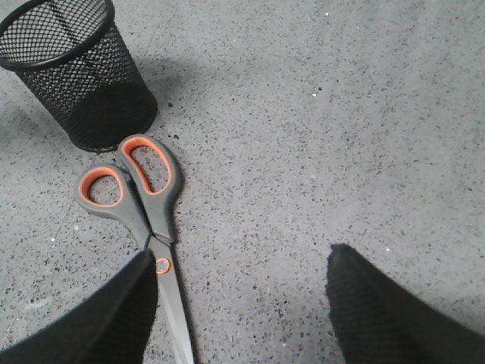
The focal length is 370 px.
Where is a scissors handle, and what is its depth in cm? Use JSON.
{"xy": [159, 201], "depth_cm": 27.2}
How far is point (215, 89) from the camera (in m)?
0.346
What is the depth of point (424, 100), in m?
0.298
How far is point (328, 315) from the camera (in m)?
0.221
